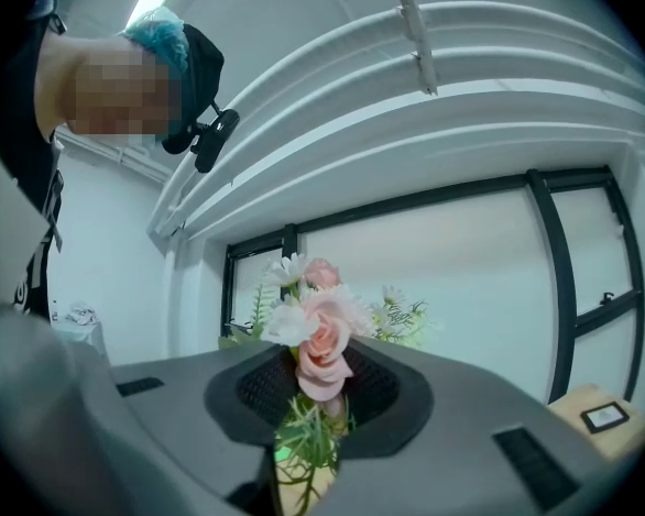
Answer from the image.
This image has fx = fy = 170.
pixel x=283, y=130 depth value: 68.5 cm
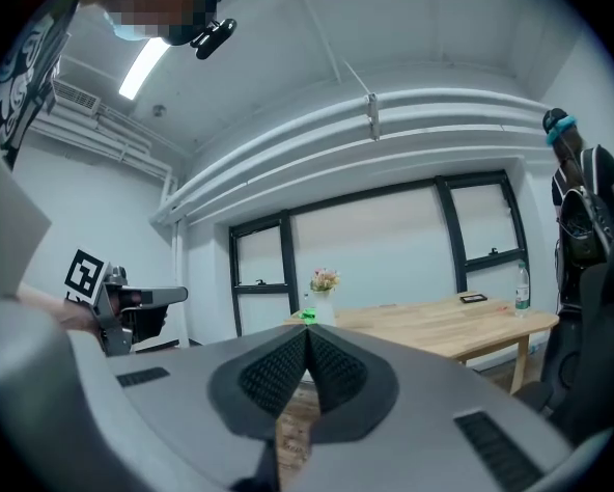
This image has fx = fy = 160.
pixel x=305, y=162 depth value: 135.8 cm
